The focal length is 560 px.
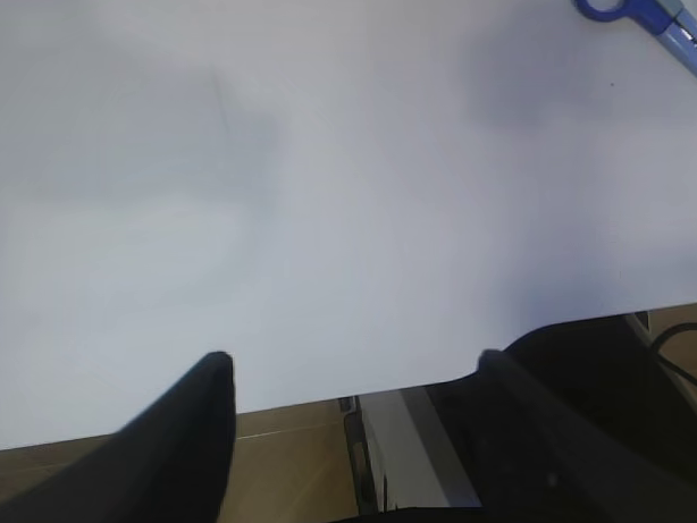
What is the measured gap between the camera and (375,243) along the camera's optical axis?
309 millimetres

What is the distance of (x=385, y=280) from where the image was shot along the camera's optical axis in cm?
31.4

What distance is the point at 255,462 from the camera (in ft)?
3.604

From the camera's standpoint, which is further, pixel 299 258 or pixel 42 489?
pixel 299 258

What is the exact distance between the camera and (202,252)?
303mm

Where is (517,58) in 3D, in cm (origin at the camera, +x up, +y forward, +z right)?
(10.7, 29.4, 8.9)

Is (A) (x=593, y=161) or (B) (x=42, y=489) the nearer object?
(B) (x=42, y=489)

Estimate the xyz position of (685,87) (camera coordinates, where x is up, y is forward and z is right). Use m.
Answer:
(0.094, 0.303, 0.182)

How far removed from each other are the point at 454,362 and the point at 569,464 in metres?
0.252

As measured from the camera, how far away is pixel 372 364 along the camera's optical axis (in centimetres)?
32.3

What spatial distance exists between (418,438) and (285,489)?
48.7 cm

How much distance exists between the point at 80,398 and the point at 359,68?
0.237 m

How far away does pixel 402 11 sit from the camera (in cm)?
28.5

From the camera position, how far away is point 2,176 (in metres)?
0.288

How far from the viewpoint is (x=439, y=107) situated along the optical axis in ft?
0.971

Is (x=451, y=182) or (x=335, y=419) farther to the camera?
(x=335, y=419)

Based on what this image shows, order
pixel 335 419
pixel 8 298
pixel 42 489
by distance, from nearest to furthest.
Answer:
pixel 42 489, pixel 8 298, pixel 335 419

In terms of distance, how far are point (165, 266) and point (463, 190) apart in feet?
0.551

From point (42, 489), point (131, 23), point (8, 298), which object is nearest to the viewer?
point (42, 489)

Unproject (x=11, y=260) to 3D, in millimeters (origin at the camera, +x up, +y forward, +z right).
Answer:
(1, 297, -178)

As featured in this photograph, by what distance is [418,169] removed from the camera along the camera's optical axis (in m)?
0.302

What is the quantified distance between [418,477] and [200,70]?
0.600 meters

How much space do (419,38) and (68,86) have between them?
0.593 feet
